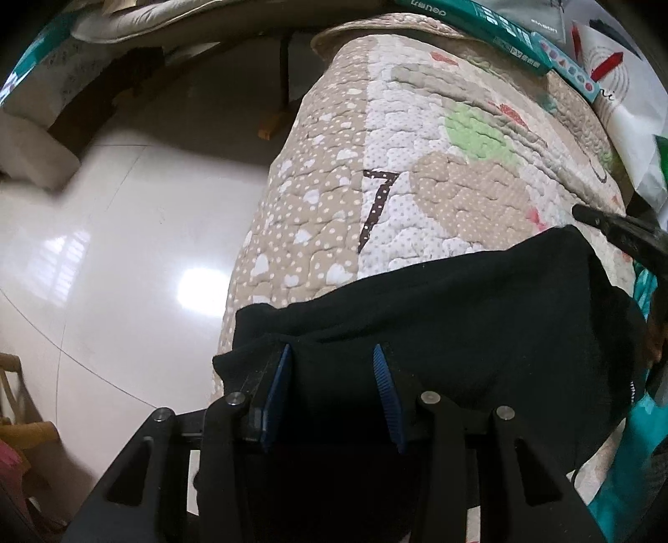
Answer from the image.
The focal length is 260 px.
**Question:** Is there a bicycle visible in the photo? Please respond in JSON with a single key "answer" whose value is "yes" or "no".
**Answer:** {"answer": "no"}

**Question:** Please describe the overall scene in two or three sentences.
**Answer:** A gripper with two jaws reaches over a piece of fabric lying on a quilted, patterned cover, while part of another dark mechanical device is visible at the right edge. To the left is a glossy, light-coloured tiled floor that reflects bright light. Various packages and other household items are partly visible around the edges of the scene.

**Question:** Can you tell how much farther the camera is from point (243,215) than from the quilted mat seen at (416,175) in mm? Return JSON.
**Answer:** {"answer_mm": 342}

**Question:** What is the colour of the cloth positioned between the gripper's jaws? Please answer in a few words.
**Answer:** Black

